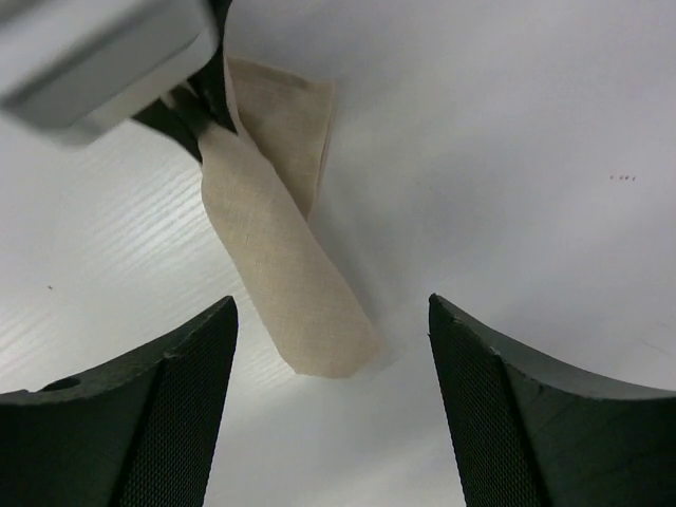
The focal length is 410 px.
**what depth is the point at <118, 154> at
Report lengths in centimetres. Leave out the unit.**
26

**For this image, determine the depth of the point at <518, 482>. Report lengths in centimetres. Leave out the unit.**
8

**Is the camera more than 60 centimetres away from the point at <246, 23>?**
No

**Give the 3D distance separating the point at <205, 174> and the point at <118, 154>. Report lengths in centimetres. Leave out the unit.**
8

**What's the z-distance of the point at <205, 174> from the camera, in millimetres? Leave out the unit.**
219

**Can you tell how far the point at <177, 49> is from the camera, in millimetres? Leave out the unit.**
85

